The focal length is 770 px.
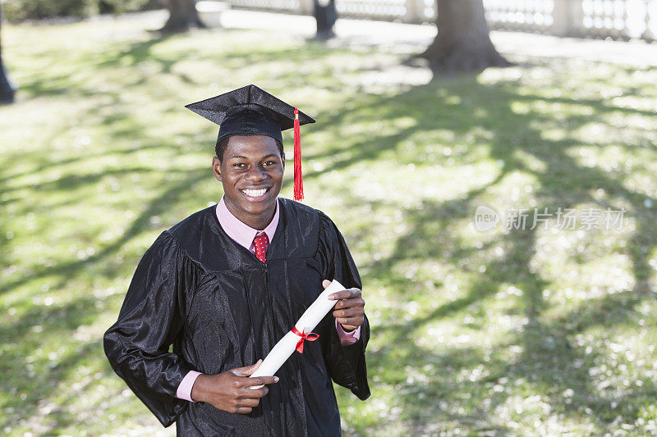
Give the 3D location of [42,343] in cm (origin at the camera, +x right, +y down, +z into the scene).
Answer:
(-246, 107, 661)

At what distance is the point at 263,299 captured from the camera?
2.96 m

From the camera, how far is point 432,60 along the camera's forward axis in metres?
15.6

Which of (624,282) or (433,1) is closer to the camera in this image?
(624,282)

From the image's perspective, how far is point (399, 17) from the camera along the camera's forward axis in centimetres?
2303

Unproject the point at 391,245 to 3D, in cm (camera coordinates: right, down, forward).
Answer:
(66, 29, 812)

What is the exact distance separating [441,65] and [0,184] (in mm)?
8756

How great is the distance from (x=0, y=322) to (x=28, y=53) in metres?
13.7

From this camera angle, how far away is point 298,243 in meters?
3.06

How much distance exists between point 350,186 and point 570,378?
4545mm

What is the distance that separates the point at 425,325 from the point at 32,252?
443 cm

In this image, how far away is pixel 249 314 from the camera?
294 cm

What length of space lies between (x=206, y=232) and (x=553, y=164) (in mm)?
7717

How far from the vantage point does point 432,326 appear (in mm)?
6574

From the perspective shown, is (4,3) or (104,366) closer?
(104,366)

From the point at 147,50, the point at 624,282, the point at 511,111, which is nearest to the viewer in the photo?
the point at 624,282

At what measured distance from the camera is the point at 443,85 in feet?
46.6

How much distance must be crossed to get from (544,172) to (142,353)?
301 inches

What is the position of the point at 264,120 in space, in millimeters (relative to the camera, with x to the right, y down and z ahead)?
(-248, -381, 2998)

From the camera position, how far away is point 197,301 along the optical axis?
2932 mm

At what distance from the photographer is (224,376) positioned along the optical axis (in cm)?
278

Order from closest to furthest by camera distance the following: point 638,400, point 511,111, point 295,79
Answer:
point 638,400 → point 511,111 → point 295,79

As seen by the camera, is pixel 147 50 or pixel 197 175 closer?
pixel 197 175
